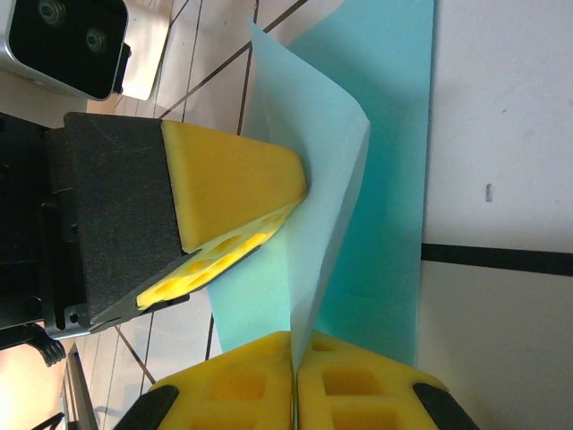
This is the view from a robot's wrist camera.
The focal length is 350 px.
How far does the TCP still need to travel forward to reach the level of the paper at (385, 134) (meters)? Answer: Around 0.031 meters to go.
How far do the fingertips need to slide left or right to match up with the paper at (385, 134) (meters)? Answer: Just about 0.026 meters right.
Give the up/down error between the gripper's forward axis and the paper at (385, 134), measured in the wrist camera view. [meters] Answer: Estimate: 0.049 meters up.
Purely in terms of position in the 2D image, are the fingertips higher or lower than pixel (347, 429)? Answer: The fingertips are higher in the 2D image.
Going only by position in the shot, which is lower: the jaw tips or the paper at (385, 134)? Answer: The jaw tips are lower in the shot.
